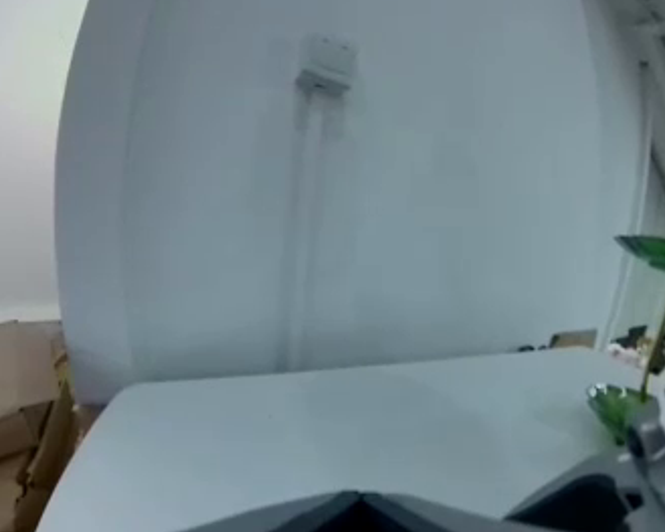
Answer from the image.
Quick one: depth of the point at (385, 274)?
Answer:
59.6 cm
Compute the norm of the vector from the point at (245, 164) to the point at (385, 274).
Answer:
31.7 cm
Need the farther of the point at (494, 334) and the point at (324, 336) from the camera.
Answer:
the point at (494, 334)
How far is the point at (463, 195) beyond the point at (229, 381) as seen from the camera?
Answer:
27.0 cm
